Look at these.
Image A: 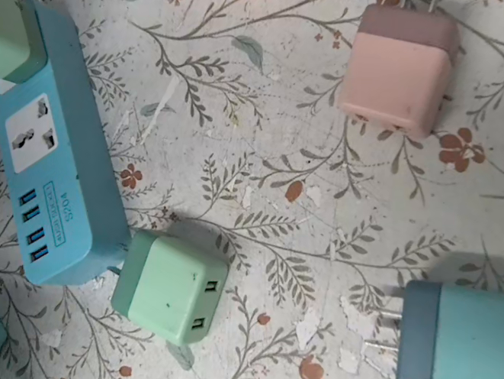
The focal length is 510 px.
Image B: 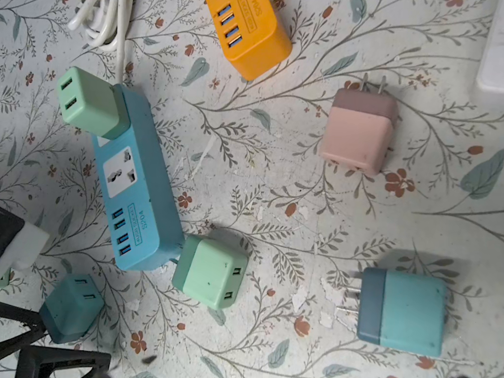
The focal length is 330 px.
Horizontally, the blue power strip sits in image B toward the left.
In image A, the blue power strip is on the left.
